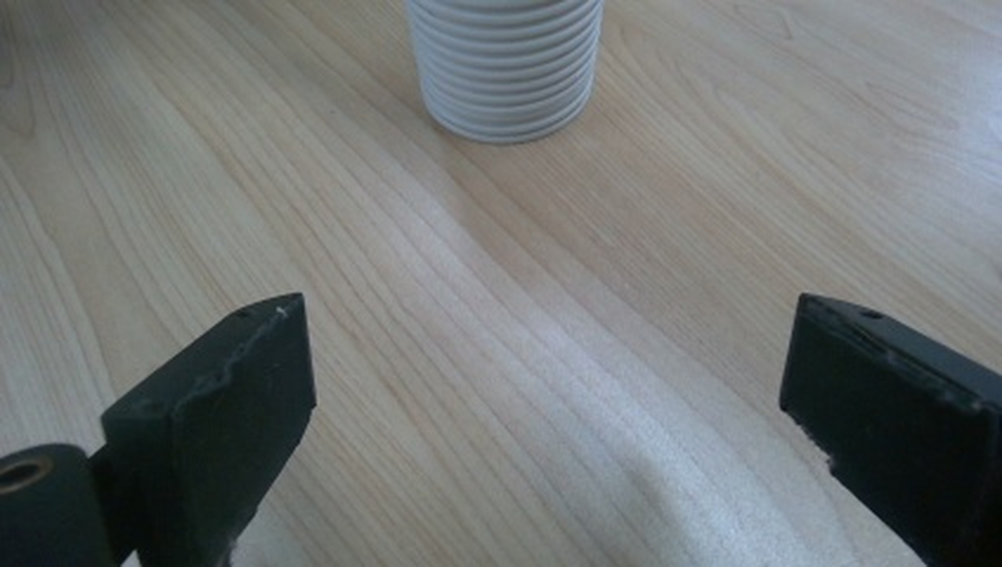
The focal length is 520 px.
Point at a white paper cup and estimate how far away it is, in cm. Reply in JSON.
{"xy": [506, 53], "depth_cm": 16.8}
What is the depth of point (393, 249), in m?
0.185
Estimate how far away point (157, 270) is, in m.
0.185
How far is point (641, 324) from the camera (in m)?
0.167
